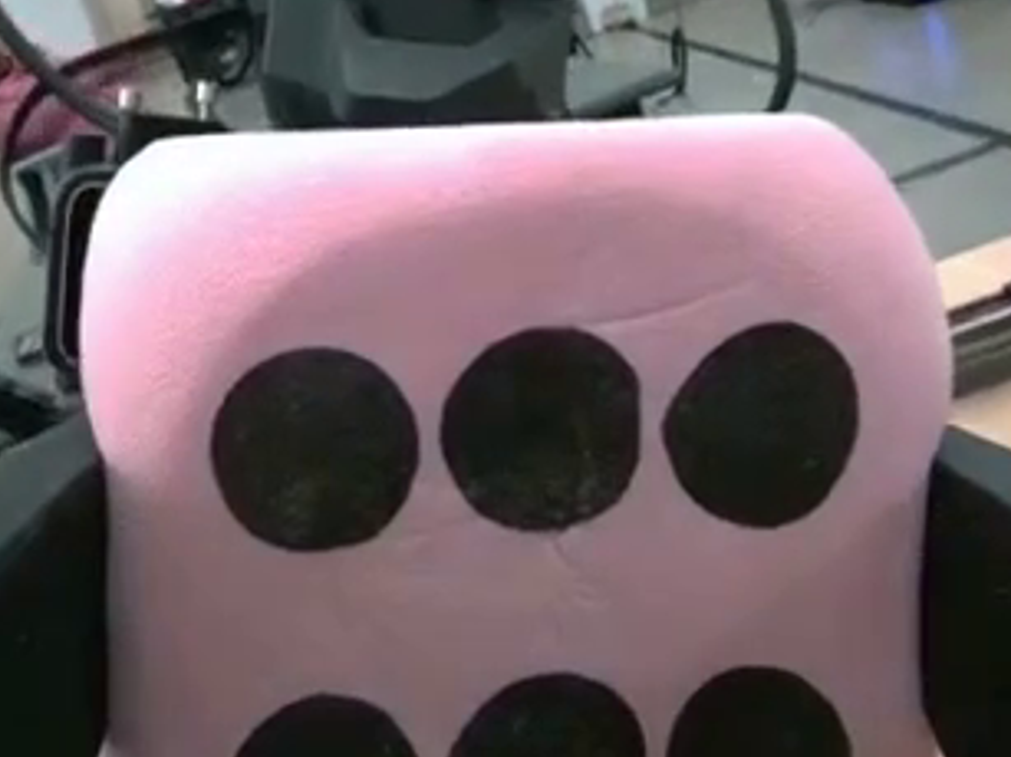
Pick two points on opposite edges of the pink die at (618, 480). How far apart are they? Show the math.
Physical size: about 6.6 cm
Edges: (110, 480), (923, 480)
Size in the image = 923 - 110 = 813 px
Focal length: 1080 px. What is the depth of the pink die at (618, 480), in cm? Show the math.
Depth = focal length * physical size / size in the image = 1080 * 6.6 / 813 = 8.8 cm
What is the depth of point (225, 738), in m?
0.09
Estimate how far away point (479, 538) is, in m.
0.09
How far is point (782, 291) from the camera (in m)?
0.09
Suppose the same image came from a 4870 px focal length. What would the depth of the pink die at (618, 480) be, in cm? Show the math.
Depth = focal length * physical size / size in the image = 4870 * 6.6 / 813 = 39.5 cm
